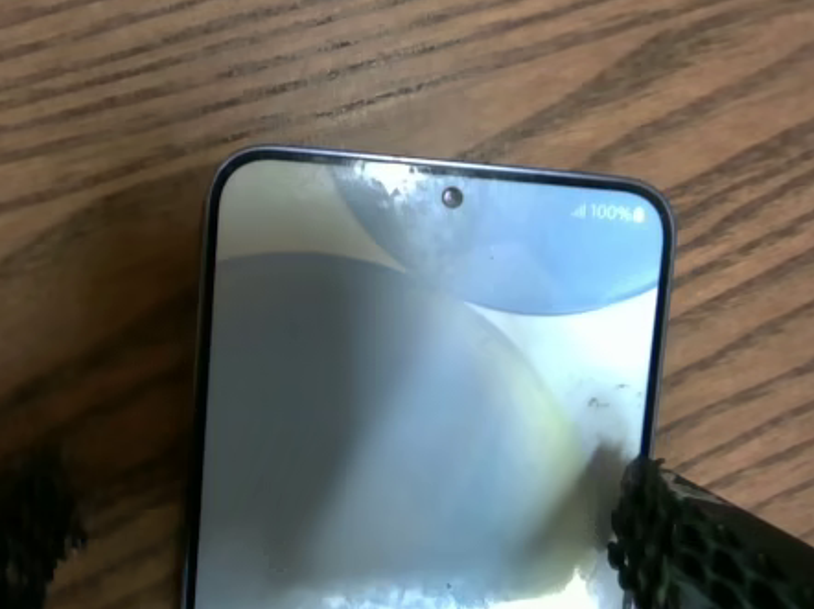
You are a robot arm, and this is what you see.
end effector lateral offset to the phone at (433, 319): Right by 0.014 meters
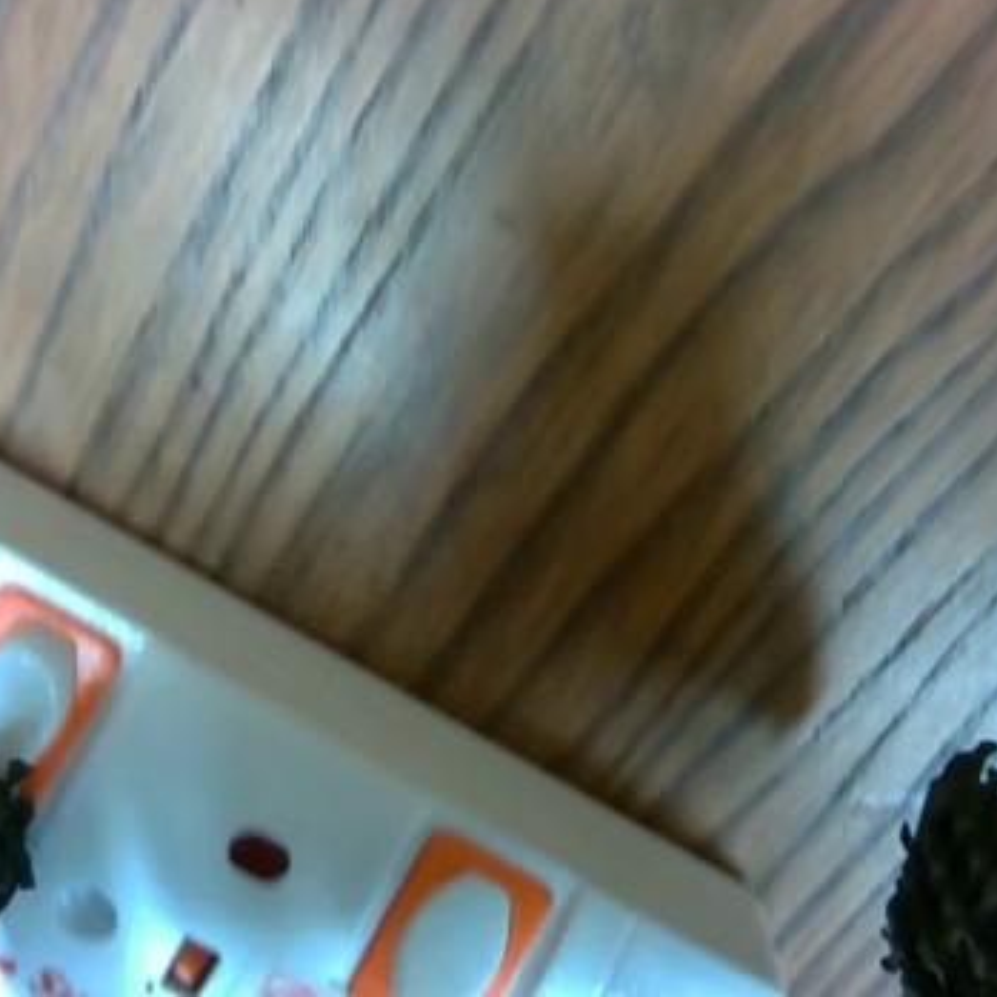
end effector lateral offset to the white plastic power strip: Left by 0.018 meters
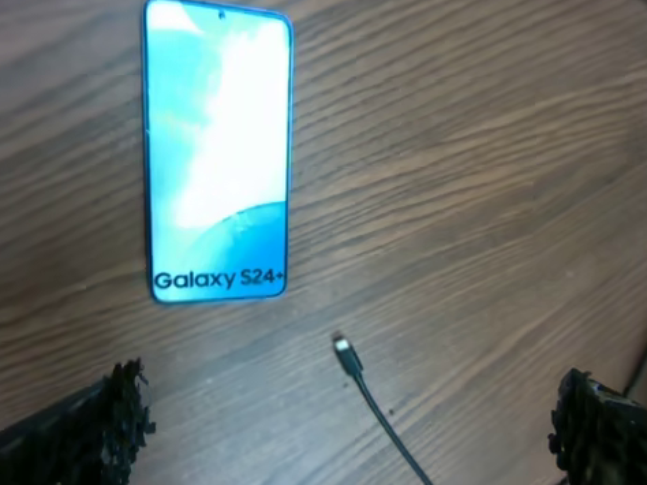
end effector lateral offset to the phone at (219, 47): Left by 0.069 meters
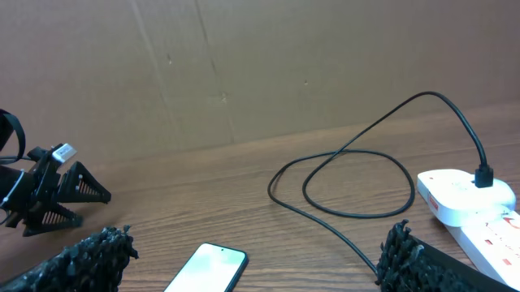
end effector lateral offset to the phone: Left by 0.058 meters
